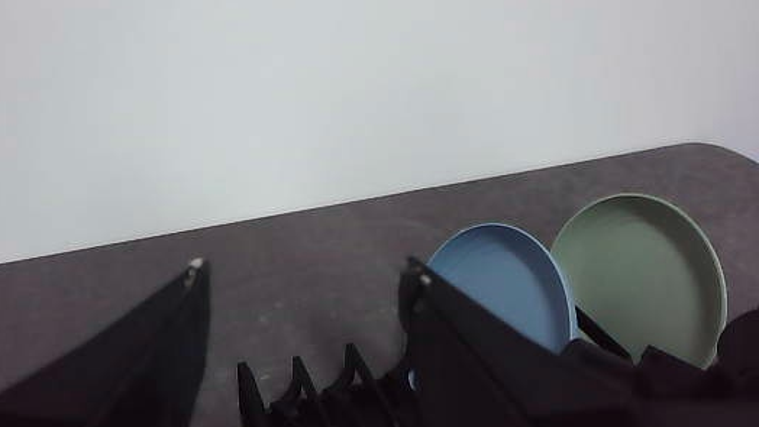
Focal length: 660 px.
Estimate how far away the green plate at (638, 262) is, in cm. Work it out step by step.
True size ≈ 13.0 cm
Edge pixels: (604, 328), (699, 228)
Apparent size = √((699 - 604)² + (328 - 228)²) = 138 px
Depth = focal length × true size / apparent size = 660 × 13.0 / 138 = 62.2 cm
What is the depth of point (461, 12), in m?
0.925
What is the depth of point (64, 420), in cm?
7.3
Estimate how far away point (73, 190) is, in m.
0.870
